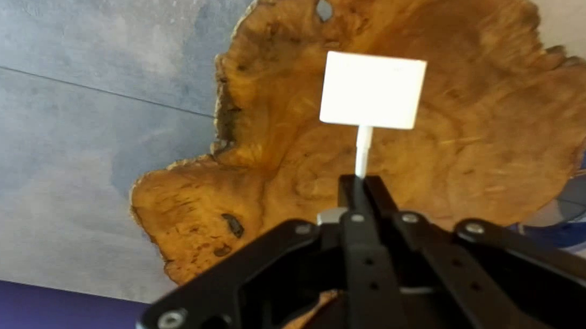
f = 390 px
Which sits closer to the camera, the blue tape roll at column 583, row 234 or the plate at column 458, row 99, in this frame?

the plate

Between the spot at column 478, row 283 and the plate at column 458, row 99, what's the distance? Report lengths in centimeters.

19.5 cm

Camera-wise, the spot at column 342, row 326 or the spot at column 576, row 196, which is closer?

the spot at column 342, row 326

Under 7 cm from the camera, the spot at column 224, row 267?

no

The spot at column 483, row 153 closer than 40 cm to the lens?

yes

